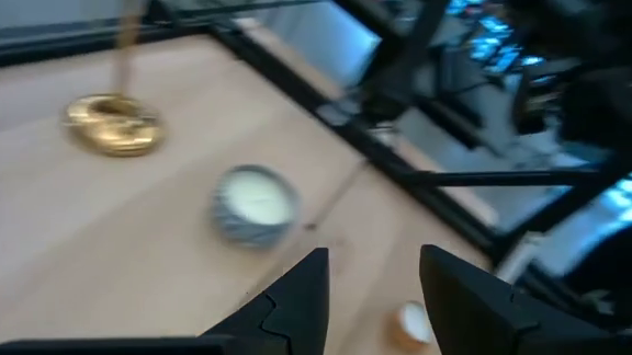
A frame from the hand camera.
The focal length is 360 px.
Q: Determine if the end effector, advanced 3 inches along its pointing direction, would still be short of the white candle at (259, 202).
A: Yes.
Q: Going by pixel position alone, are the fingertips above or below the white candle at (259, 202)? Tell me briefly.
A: The fingertips appear below the white candle at (259, 202) in the picture.
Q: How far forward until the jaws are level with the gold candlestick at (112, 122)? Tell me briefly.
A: Roughly 6.7 inches ahead of the tips.
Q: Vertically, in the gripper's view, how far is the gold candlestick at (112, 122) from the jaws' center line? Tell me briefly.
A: That's 0.7 inches up, gripper frame.
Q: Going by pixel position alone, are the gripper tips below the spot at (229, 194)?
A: Yes.
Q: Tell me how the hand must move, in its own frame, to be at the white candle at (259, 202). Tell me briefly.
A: Shift 2.8 inches left, 1.6 inches down and 6.1 inches forward.
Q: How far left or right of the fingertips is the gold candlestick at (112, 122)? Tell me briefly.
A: Best guess: 7.1 inches left.
